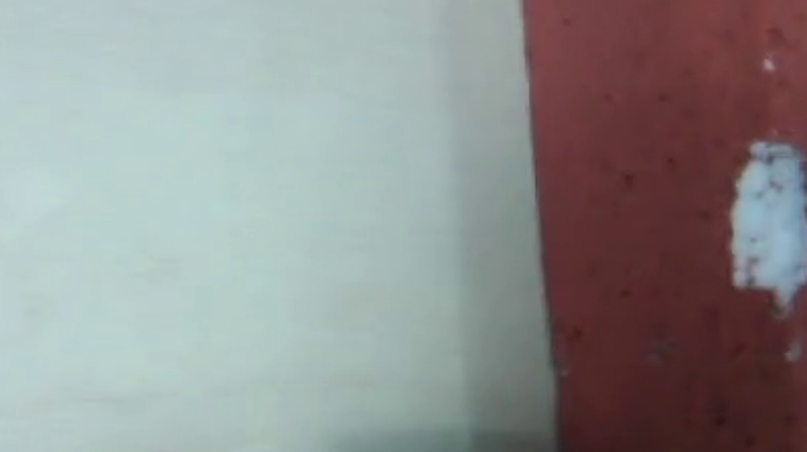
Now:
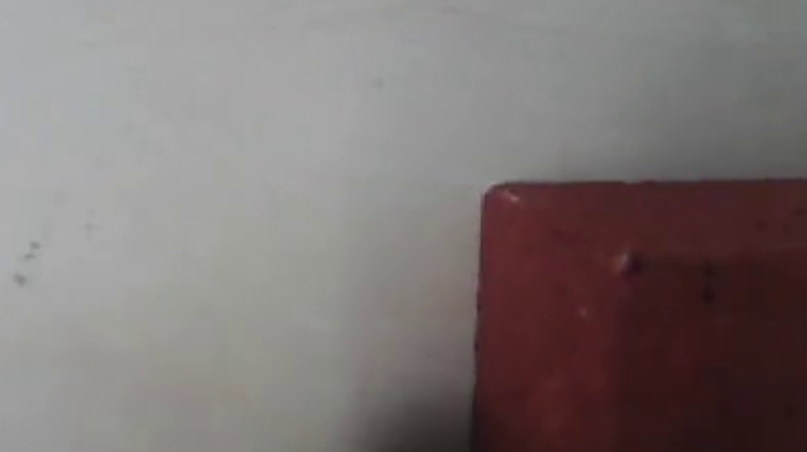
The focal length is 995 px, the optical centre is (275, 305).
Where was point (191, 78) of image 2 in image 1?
out of view
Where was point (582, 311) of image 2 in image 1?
moved
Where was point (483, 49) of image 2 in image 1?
out of view
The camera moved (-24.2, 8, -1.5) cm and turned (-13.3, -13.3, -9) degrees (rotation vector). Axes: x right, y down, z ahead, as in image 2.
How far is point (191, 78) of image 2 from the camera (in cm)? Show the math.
Same point in image 1: out of view, so can't triangulate
Depth ≈ 14.5 cm
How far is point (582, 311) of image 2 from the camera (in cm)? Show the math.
Same point in image 1: it moved, so can't triangulate
Depth ≈ 11.0 cm
